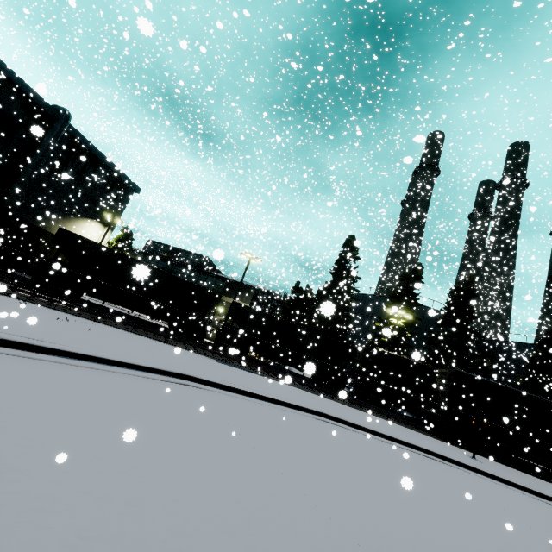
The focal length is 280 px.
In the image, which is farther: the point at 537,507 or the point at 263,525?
the point at 537,507

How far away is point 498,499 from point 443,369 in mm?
13538

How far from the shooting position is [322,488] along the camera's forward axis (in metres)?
5.50

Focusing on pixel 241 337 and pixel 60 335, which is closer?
pixel 60 335

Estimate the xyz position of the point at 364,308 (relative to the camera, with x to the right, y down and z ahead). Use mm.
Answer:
(12602, 4611, 39344)

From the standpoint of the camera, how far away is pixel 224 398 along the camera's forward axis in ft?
31.8

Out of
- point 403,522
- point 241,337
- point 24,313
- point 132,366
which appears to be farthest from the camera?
point 241,337

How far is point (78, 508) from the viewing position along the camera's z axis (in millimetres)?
2918

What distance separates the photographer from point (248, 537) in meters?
3.42

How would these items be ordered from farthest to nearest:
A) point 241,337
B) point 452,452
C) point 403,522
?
point 241,337 > point 452,452 > point 403,522

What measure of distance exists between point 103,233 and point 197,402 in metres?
35.8

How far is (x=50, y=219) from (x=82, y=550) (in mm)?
36865

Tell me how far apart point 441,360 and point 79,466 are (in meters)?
34.0

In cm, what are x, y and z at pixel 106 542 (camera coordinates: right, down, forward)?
(-163, 256, 266)

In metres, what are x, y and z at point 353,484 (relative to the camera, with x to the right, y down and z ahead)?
(1.77, 4.77, 6.32)

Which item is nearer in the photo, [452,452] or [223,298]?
[452,452]

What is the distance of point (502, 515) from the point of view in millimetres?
8172

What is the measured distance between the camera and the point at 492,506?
870 centimetres

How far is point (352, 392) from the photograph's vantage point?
94.1 ft

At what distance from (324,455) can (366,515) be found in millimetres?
2509

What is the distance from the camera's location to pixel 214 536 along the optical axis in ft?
10.6

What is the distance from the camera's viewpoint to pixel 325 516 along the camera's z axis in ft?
14.9

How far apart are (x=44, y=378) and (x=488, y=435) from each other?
25.0 meters
